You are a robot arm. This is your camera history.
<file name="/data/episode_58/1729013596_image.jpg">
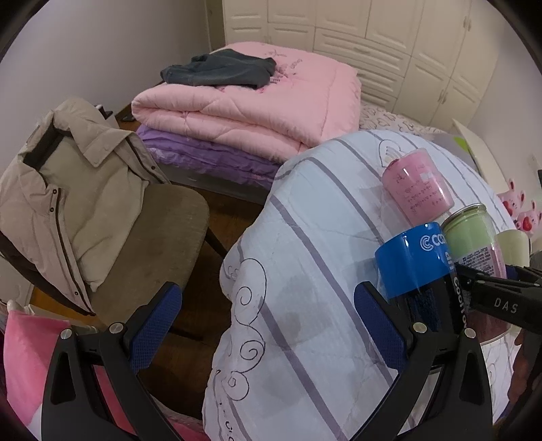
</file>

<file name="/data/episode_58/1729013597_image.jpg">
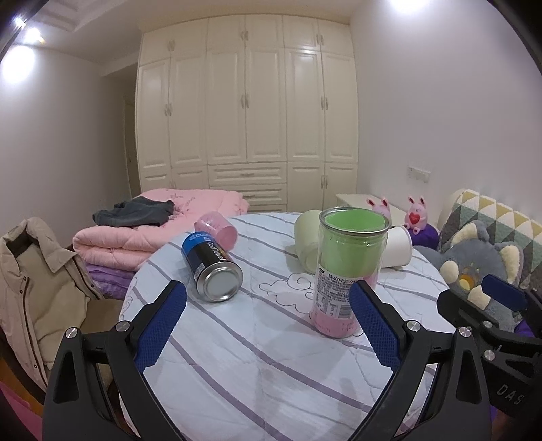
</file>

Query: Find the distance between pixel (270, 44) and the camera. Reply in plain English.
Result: About 154.0cm.
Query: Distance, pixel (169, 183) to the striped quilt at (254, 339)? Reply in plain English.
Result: Roughly 211.3cm in a straight line.
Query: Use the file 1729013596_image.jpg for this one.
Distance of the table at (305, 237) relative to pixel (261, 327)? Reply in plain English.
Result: Roughly 8.5cm.
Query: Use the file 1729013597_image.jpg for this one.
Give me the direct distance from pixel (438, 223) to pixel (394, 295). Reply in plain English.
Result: The distance is about 87.7cm.
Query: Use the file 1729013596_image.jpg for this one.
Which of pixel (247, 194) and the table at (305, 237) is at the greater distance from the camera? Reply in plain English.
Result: Pixel (247, 194) sits farther back.
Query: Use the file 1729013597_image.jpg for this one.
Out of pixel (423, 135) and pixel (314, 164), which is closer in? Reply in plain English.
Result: Looks like pixel (423, 135).
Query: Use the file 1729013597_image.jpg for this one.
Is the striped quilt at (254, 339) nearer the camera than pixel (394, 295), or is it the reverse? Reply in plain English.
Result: The closer one is the striped quilt at (254, 339).
